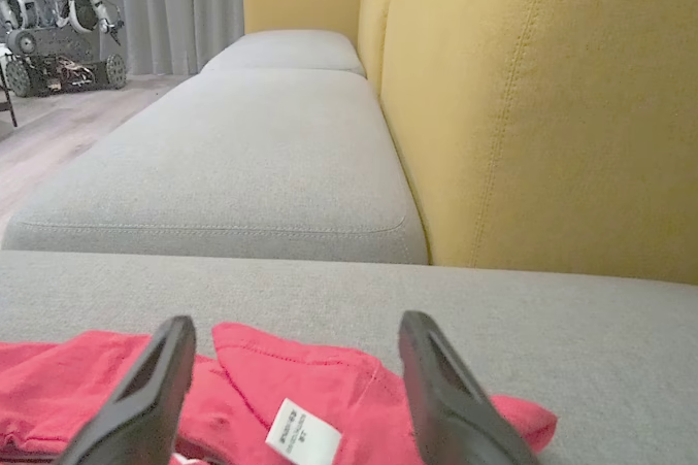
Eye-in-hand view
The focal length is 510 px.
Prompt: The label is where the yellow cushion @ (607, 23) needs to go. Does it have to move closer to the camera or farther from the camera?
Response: Closer

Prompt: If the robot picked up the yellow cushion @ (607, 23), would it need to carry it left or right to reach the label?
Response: Left

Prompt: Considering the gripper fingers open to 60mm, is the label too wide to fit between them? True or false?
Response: False

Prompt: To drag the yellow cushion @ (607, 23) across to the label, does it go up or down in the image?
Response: Down

